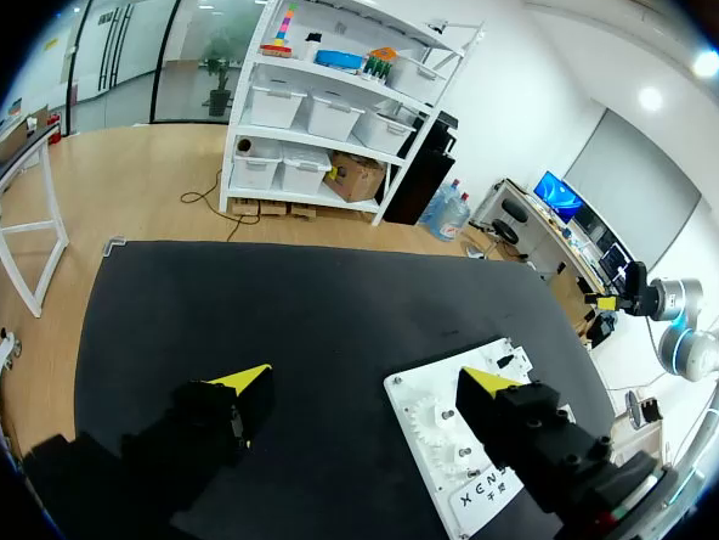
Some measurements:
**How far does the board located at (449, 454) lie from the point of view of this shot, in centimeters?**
The board located at (449, 454) sits about 21.5 centimeters away.

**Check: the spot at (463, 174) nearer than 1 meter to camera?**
Nope.

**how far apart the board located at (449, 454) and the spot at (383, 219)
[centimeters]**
Roughly 186.8 centimeters in a straight line.

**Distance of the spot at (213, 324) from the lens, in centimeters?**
24.5 centimeters or so.

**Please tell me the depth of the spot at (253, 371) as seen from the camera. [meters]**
0.091 meters or so.

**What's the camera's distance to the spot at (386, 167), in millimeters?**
That's 1647 millimeters.

